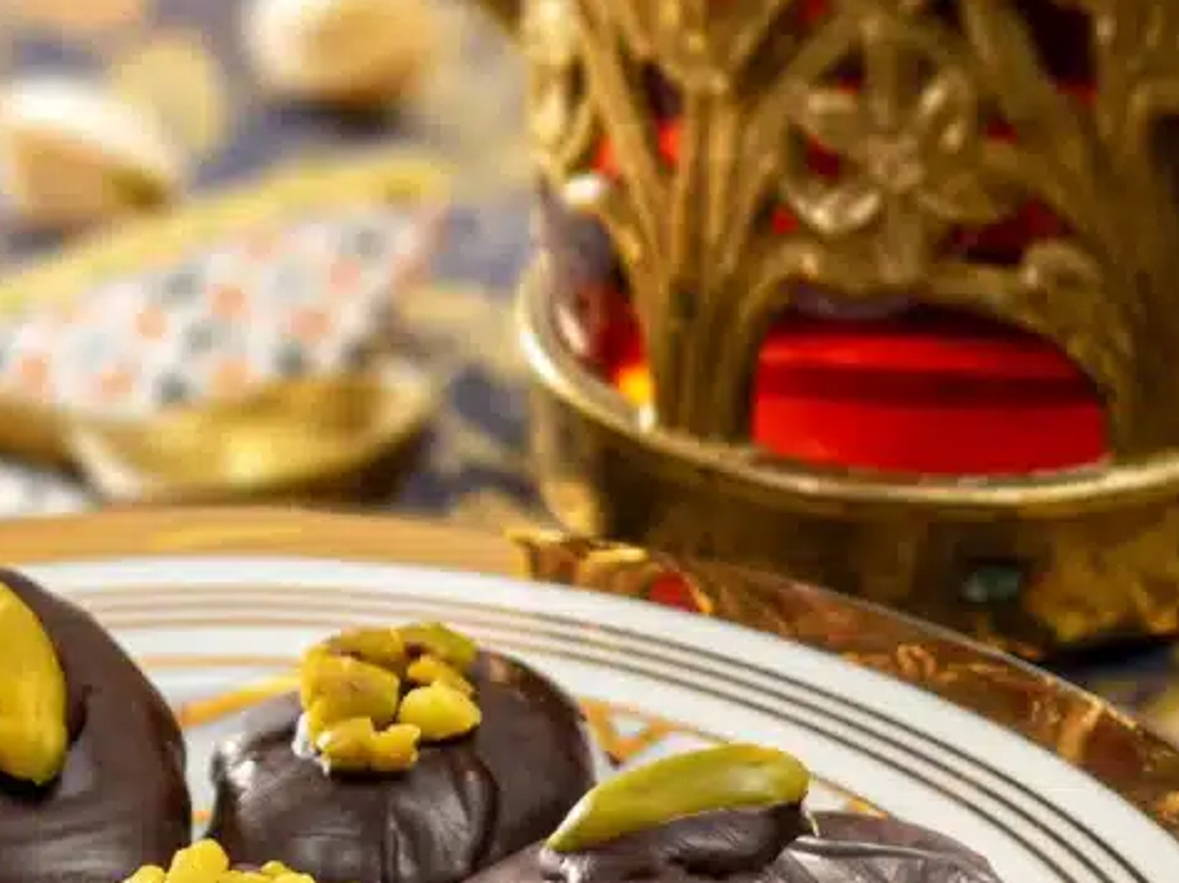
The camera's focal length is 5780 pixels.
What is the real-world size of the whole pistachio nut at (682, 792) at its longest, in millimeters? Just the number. 18
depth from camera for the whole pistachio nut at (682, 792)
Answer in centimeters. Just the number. 39.5
